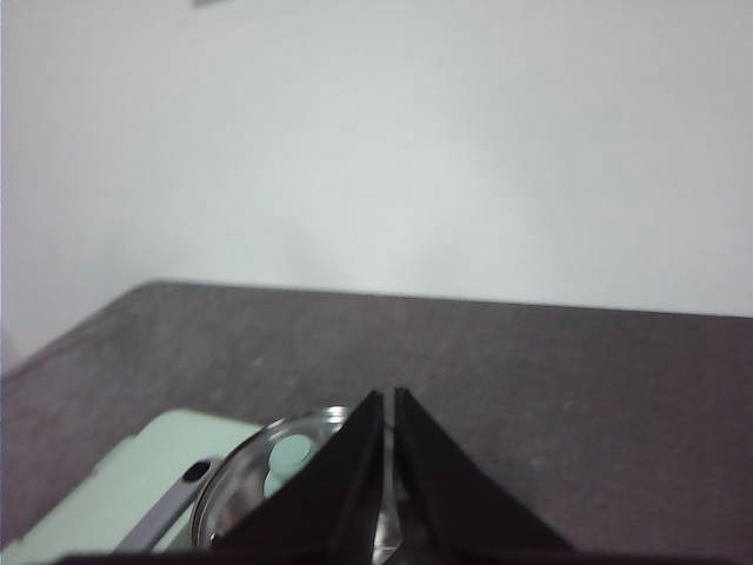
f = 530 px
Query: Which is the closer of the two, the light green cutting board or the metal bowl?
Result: metal bowl
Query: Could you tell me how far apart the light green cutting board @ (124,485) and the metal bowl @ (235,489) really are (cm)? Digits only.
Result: 15.2
